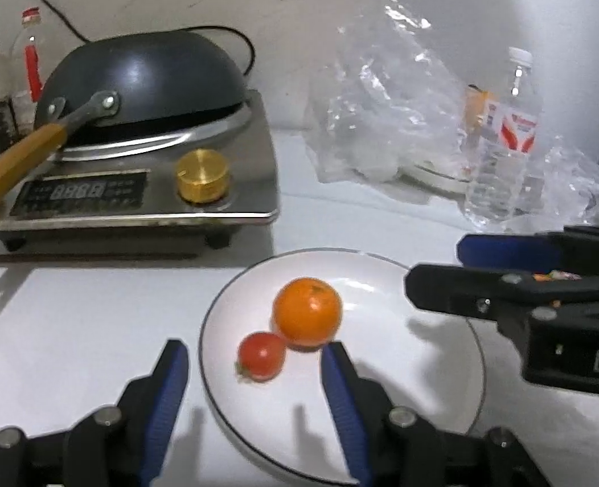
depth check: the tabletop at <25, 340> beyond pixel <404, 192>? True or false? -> False.
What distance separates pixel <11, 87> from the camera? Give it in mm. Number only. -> 413
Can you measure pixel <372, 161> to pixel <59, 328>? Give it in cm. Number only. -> 39.8
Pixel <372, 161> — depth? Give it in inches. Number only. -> 17.4
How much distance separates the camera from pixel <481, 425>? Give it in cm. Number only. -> 18.1
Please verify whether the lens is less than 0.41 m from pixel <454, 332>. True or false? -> True.
